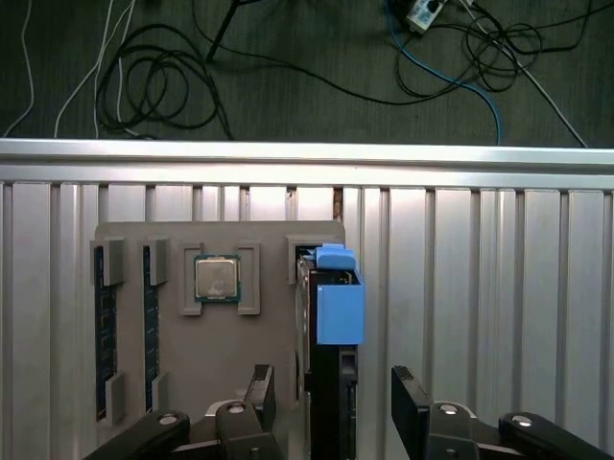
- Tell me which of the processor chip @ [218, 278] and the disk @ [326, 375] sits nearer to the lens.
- the disk
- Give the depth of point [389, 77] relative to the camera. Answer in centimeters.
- ~116 cm
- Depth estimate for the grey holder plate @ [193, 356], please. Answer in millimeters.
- ~316 mm
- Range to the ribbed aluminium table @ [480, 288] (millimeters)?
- ~329 mm
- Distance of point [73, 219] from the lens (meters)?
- ~0.32 m
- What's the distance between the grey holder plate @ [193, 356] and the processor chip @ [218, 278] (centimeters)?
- ~7 cm
